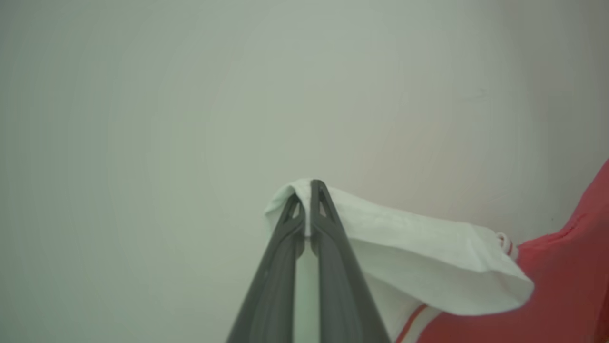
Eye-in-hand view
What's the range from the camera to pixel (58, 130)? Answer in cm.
It's 25.1cm away.

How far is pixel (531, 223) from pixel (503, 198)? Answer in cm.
approx 8.6cm

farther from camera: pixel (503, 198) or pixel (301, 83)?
Pixel (503, 198) is more distant.

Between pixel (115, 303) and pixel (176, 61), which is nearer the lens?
It's pixel (115, 303).

